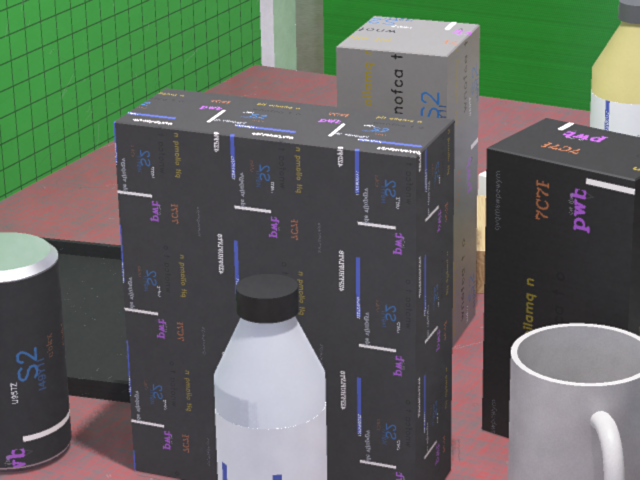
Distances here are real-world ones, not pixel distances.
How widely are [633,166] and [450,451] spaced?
188 millimetres

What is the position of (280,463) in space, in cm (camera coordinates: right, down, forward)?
(-1.9, 10.8, 92.2)

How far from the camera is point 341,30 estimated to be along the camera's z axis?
3475 millimetres

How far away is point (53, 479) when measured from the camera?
3.487 feet

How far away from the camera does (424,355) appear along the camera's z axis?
98.9 cm

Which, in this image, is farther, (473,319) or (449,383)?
(473,319)

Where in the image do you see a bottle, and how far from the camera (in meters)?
(270,390), 0.909 meters

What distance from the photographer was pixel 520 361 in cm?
96.4

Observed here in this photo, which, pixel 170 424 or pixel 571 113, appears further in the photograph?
pixel 571 113

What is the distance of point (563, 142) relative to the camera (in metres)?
1.048

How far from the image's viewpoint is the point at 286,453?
921mm

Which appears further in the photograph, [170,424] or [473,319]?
[473,319]

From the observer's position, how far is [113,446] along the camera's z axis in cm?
109.8

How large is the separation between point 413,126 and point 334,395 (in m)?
0.148

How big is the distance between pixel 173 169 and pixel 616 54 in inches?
18.61

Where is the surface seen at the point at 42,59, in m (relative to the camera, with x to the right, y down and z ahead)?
(-0.217, -0.141, 1.489)

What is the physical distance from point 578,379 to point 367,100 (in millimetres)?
235

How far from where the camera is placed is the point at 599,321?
3.390 feet
